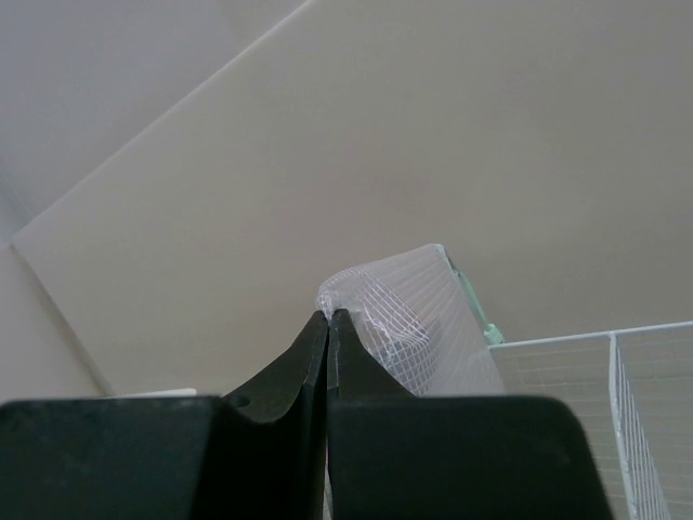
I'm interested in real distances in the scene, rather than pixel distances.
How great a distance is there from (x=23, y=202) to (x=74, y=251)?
0.159 meters

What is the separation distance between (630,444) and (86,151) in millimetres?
670

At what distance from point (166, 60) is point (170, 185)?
13.6 cm

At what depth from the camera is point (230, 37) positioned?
39.8cm

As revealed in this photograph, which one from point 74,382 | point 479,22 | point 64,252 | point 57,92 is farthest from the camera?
point 74,382

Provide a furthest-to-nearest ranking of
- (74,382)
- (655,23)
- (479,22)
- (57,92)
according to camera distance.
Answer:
(74,382) → (57,92) → (479,22) → (655,23)

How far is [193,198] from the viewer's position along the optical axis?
1.619ft

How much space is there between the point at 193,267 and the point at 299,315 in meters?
0.162

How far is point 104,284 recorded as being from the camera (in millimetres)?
672

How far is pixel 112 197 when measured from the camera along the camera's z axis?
56.7 cm

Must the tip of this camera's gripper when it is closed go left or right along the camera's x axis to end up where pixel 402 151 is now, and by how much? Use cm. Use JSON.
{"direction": "right", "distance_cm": 4.9}

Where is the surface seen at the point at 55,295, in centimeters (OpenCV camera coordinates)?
(-53.5, 5.8, 77.4)

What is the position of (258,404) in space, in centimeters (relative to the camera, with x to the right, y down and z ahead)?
(-1.5, 2.4, 7.1)

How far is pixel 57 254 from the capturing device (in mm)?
704

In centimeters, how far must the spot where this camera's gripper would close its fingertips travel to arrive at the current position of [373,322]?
1.4

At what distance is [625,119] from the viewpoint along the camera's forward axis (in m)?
0.275

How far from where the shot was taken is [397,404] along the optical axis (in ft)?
0.109

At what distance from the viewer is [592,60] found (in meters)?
0.270

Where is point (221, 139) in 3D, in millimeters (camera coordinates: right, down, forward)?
(-131, -127, 438)

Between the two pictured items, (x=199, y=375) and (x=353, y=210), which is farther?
(x=199, y=375)

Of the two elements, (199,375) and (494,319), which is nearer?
(494,319)

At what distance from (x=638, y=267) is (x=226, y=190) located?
1.262ft

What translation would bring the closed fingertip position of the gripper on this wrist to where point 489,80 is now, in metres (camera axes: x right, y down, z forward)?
(0.106, -0.149, 0.153)

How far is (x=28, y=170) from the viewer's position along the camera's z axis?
0.678 meters

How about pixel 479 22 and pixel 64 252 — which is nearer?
pixel 479 22

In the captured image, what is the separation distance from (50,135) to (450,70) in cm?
58.7

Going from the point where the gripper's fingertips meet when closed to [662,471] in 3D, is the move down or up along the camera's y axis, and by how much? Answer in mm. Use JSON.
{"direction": "down", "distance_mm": 137}
